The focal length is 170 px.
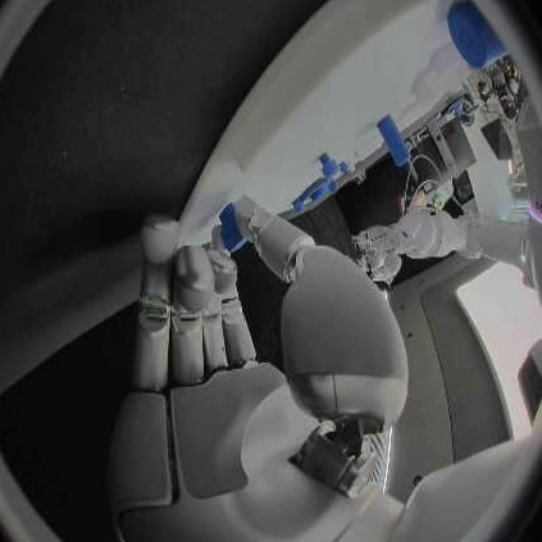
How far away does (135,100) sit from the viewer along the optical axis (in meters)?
0.032

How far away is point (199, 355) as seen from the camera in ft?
0.280

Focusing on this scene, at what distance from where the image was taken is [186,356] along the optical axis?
8.0cm

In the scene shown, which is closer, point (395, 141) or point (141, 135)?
point (141, 135)

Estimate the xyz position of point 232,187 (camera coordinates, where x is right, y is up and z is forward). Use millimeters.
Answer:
(-26, 46, 113)

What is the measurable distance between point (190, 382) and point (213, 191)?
9.2cm

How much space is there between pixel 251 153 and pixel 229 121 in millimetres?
18

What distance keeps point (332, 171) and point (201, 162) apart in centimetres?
9.1

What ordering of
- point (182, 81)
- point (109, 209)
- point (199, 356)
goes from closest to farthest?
1. point (182, 81)
2. point (109, 209)
3. point (199, 356)

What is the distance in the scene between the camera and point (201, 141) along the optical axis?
68 mm

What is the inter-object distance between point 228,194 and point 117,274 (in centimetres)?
11.3

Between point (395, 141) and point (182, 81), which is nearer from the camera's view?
point (182, 81)

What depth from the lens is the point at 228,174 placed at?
94 millimetres

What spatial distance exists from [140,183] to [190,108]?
38 mm

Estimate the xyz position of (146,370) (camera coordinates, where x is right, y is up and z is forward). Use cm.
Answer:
(-6.1, -4.1, 6.7)

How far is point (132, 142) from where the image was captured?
1.70 inches

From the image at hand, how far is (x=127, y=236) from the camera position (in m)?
0.086

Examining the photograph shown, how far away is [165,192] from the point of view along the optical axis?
8.2 centimetres

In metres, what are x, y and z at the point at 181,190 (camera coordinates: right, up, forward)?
(-0.053, 0.039, 0.090)

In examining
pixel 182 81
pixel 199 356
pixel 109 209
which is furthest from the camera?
pixel 199 356

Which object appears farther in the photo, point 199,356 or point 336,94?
point 199,356

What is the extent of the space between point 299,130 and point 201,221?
9.3 centimetres

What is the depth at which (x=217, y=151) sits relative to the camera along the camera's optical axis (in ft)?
0.249
